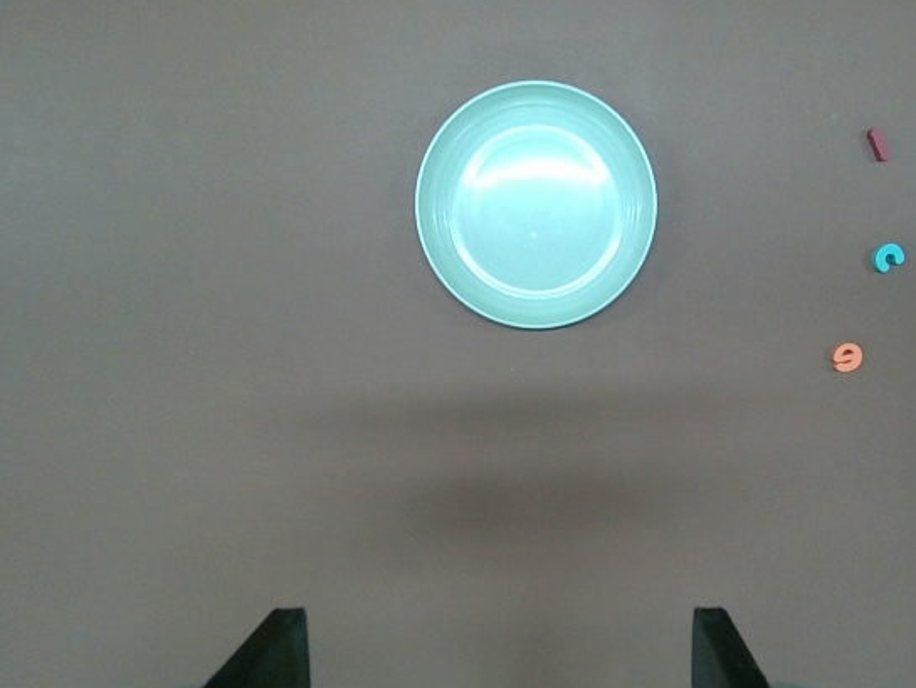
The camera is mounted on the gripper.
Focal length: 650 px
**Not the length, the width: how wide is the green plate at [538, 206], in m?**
0.199

